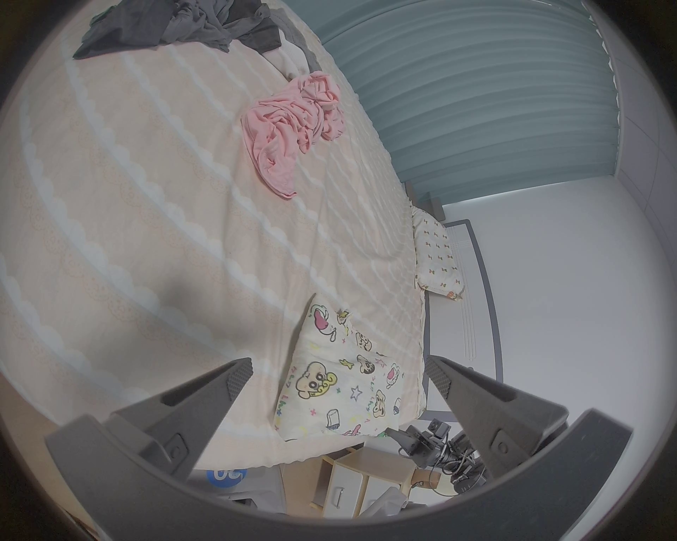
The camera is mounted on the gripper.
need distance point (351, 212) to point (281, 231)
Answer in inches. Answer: 9.2 in.
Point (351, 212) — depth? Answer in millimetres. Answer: 431 mm.
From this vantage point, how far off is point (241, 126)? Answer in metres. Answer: 0.200 m.
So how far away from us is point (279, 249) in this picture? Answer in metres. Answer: 0.237 m.
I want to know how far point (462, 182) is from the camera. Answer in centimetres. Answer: 139.2 cm.
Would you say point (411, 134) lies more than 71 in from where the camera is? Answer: Nope.
